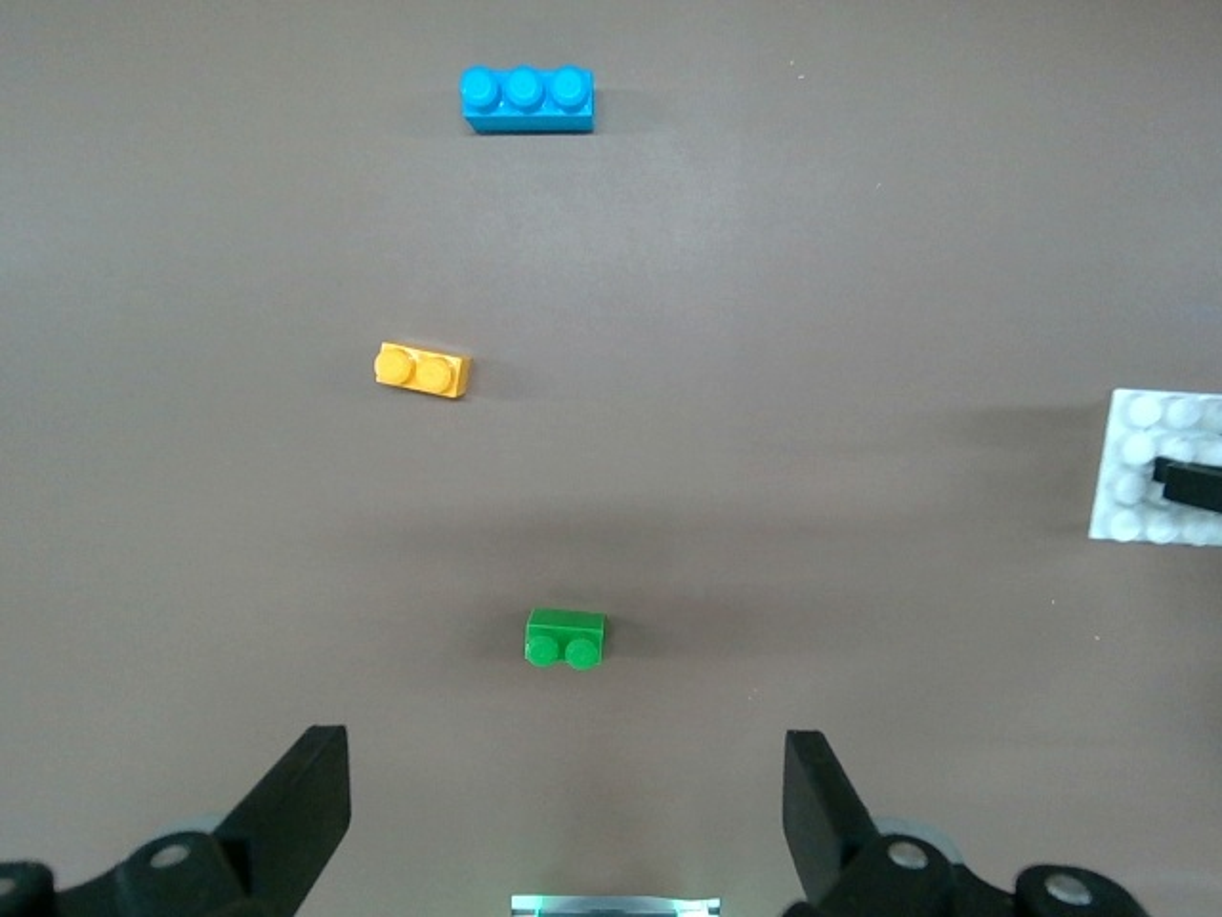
Would you say the block near [524, 100] is narrower than 30 millimetres? Reply YES or NO. NO
How far should the green brick near [558, 635] move left/right, up/down and forward/back, in the camera's frame, to reach where the block near [524, 100] is? left by 19 millimetres, up by 396 millimetres, back by 73 millimetres
Based on the photo, is the green brick near [558, 635] too wide to grip with fingers that open to 20 millimetres? Reply YES or NO. YES
